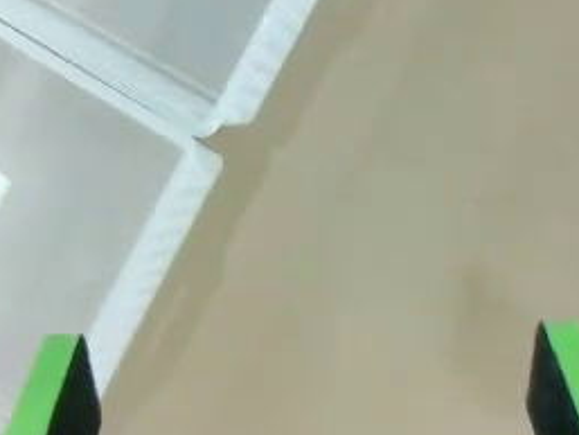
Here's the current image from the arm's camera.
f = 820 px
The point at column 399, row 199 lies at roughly forty-one centimetres from the camera.
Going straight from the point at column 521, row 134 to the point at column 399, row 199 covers seven centimetres.
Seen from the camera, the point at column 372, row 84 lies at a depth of forty-one centimetres.
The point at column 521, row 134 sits forty centimetres from the camera.
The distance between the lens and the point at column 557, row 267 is thirty-nine centimetres.
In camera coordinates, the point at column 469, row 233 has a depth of forty centimetres.
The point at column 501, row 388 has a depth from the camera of forty centimetres.
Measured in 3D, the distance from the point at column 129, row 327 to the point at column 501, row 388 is twenty centimetres.
